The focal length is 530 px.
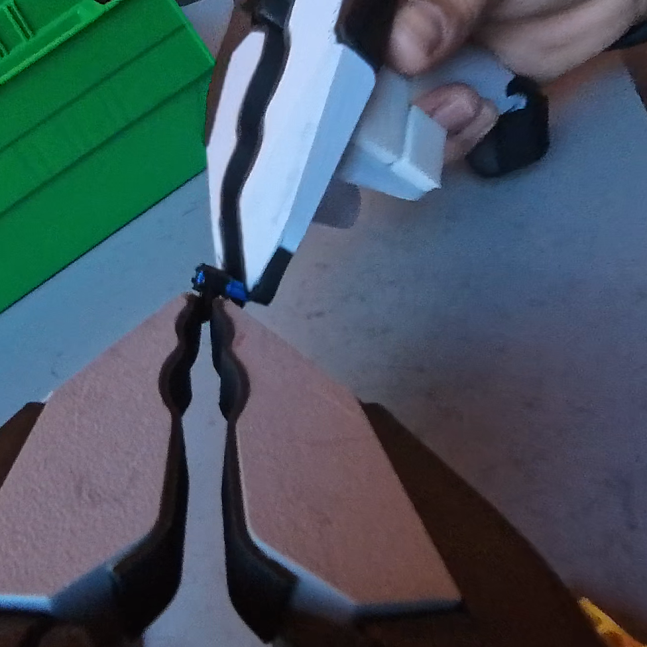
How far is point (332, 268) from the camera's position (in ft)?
0.807

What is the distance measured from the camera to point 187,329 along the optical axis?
0.381 feet

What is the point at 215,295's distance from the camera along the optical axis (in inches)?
5.50

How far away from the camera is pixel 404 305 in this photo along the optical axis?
226 millimetres

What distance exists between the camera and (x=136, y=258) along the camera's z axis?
27.7 centimetres

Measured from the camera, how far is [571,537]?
16.8cm

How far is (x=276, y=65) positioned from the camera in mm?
174

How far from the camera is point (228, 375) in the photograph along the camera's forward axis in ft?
0.349

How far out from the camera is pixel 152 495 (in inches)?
2.84
